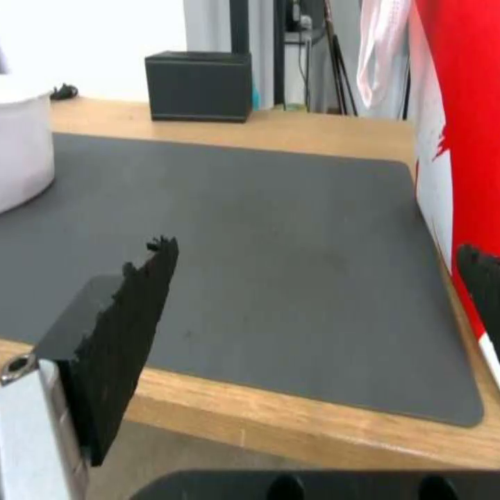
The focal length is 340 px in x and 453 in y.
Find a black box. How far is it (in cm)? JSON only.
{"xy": [192, 85], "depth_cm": 69.0}
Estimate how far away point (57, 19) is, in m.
0.85
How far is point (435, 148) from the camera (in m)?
0.25
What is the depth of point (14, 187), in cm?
38.8
